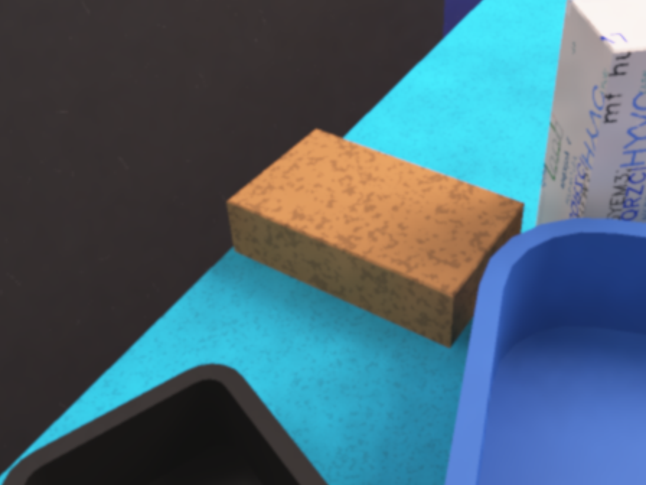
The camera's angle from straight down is 49°.
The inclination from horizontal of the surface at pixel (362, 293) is 90°.
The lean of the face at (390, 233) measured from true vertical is 90°.
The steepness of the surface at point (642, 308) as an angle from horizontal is 90°.
